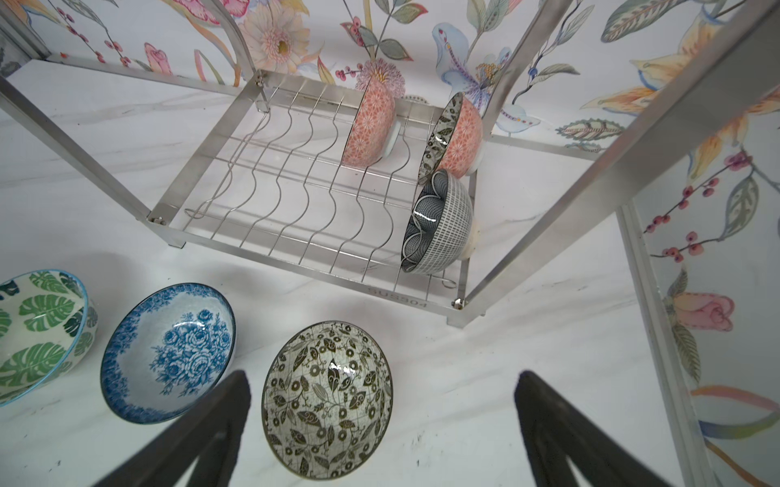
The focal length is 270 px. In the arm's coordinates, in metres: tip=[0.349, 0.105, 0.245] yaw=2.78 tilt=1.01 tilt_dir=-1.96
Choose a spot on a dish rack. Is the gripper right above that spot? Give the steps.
Dish rack: pixel (264, 198)
Spot straight below the gripper: (370, 397)
Gap right in the picture ≈ -0.160 m
Gap up in the picture ≈ 0.244 m
Picture right, in the arm's axes = (cos(yaw), sin(yaw)) = (cos(2.78), sin(2.78)) = (-0.935, 0.354)
Picture up, in the arm's axes = (-sin(yaw), cos(yaw)) = (-0.354, -0.935)
Move = gap right × picture right + gap up × picture up = -0.160 × (-0.935, 0.354) + 0.244 × (-0.354, -0.935) = (0.063, -0.285) m
New position = tip + move = (0.349, 0.105) + (0.063, -0.285) = (0.412, -0.180) m
Length of the move = √(0.063² + (-0.285)²) = 0.292 m
Lined up (within 0.02 m)? 0.292 ≥ 0.02, so no
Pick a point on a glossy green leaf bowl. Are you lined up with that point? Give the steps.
Glossy green leaf bowl: pixel (58, 303)
Spot straight below the gripper: (370, 397)
Gap right in the picture ≈ -0.356 m
Gap up in the picture ≈ 0.091 m
Picture right, in the arm's axes = (cos(yaw), sin(yaw)) = (cos(2.78), sin(2.78)) = (-0.935, 0.354)
Picture up, in the arm's axes = (-sin(yaw), cos(yaw)) = (-0.354, -0.935)
Move = gap right × picture right + gap up × picture up = -0.356 × (-0.935, 0.354) + 0.091 × (-0.354, -0.935) = (0.301, -0.211) m
New position = tip + move = (0.349, 0.105) + (0.301, -0.211) = (0.650, -0.106) m
Length of the move = √(0.301² + (-0.211)²) = 0.368 m
Lined up (within 0.02 m)? 0.368 ≥ 0.02, so no
